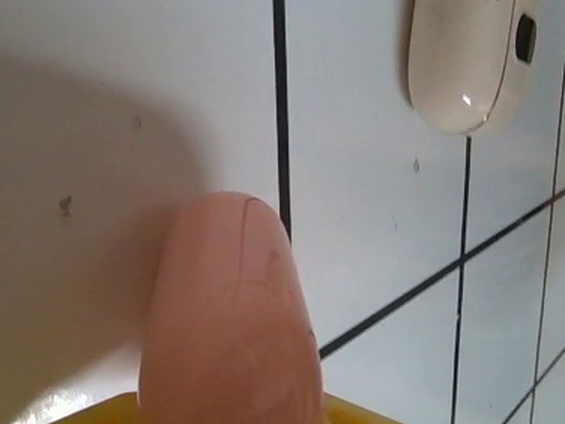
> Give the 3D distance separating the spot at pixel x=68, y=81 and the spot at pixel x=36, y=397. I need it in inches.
~2.0 inches
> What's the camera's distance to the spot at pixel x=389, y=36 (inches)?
~6.4 inches
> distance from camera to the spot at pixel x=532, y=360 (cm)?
~31.5 centimetres
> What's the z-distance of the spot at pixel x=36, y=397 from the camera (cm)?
~9.3 centimetres
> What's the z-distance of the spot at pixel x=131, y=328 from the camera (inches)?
~4.2 inches
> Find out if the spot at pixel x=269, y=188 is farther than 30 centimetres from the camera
no
